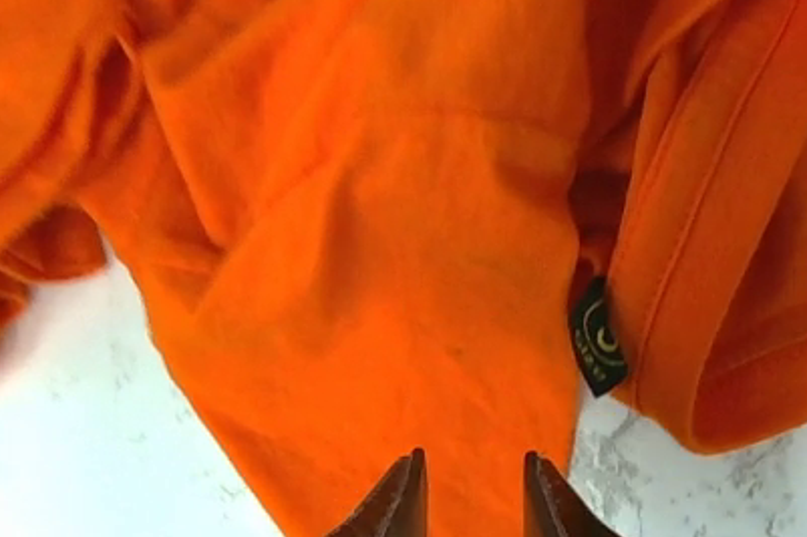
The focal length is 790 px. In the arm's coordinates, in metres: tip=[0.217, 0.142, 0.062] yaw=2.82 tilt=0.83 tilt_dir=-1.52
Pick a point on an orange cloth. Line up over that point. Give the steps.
Orange cloth: pixel (359, 117)
Going straight down, the gripper lands at: (544, 432)
Error right in the picture ~ -0.019 m
Error up in the picture ~ 0.066 m
Picture right, in the arm's axes = (cos(yaw), sin(yaw)) = (cos(2.82), sin(2.82)) = (-0.949, 0.316)
Picture up, in the arm's axes = (-sin(yaw), cos(yaw)) = (-0.316, -0.949)
Move = error right * picture right + error up * picture up = -0.019 * (-0.949, 0.316) + 0.066 * (-0.316, -0.949) = (-0.003, -0.069) m
New position = tip + move = (0.217, 0.142) + (-0.003, -0.069) = (0.214, 0.073) m
Length of the move = sqrt((-0.003)**2 + (-0.069)**2) = 0.069 m
Lined up before moving (within 0.02 m)? 0.069 >= 0.02, so no
